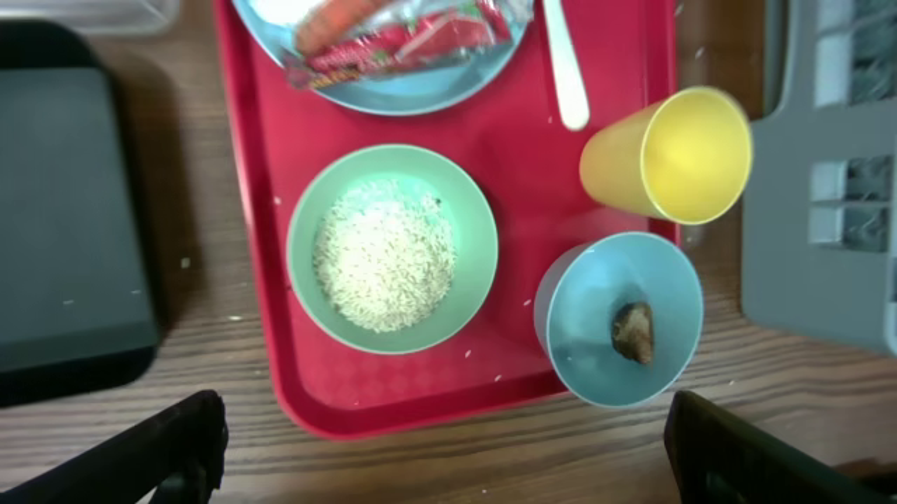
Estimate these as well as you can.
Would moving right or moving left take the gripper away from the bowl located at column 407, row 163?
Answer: right
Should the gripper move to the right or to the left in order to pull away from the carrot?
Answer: right
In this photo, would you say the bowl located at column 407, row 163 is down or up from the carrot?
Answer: down
